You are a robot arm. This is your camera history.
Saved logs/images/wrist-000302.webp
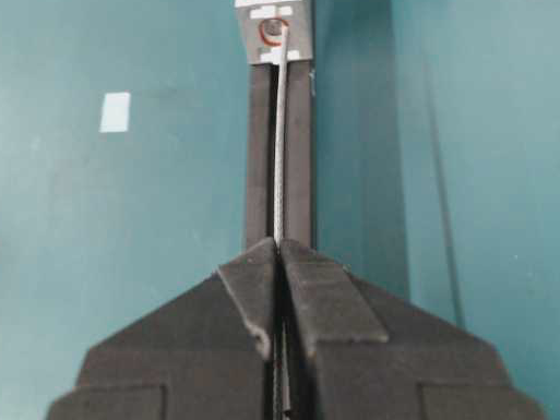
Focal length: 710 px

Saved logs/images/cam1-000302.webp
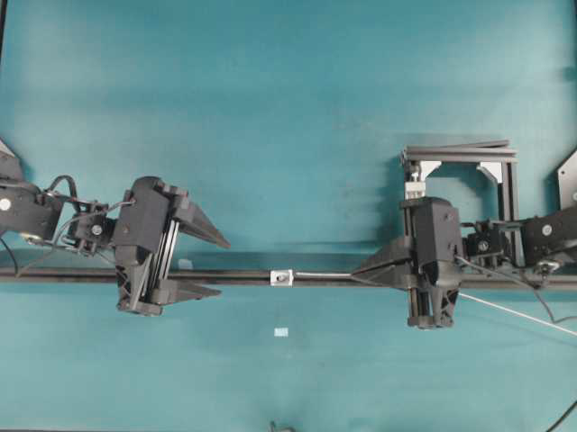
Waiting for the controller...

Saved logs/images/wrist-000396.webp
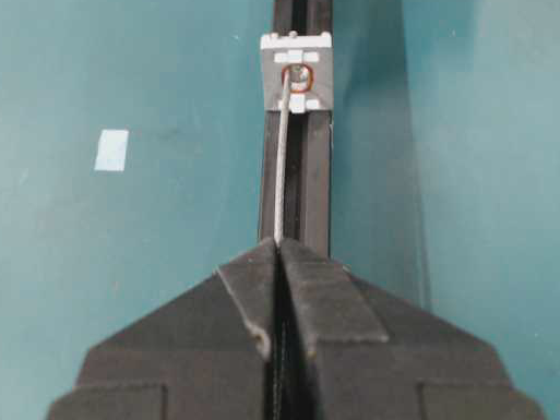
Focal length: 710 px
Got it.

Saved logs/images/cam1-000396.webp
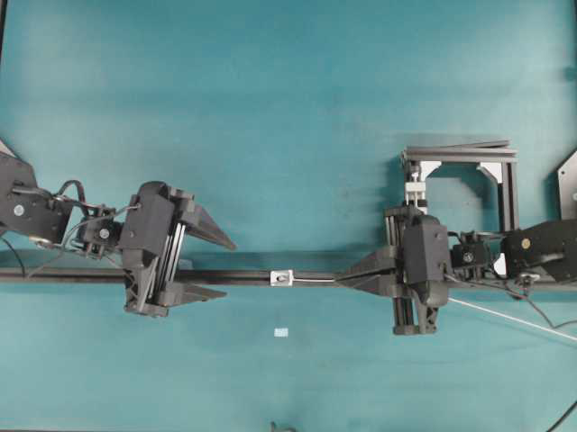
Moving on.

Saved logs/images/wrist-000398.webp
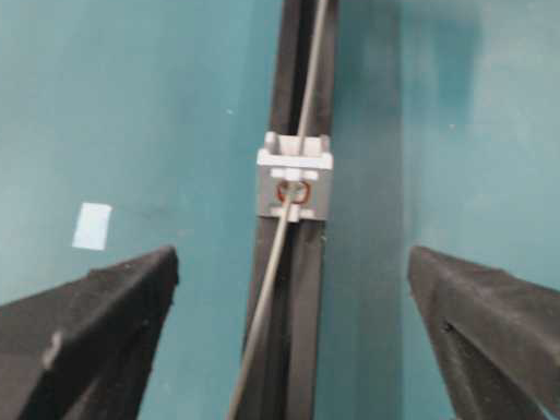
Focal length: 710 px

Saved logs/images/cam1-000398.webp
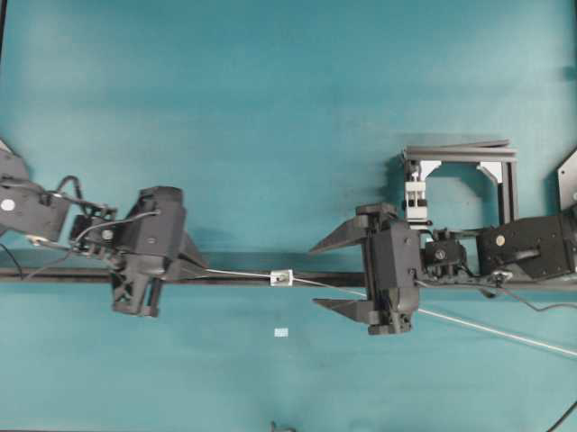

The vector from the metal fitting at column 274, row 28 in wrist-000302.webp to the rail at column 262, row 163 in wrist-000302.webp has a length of 0.040 metres.
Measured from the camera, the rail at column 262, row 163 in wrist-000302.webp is 0.211 metres away.
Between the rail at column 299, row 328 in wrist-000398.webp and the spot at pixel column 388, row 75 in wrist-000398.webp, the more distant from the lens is the spot at pixel column 388, row 75 in wrist-000398.webp.
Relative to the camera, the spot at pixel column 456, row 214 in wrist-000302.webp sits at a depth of 0.236 metres.
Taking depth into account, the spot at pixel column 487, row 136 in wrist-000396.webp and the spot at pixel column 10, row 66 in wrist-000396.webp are 0.186 metres apart.
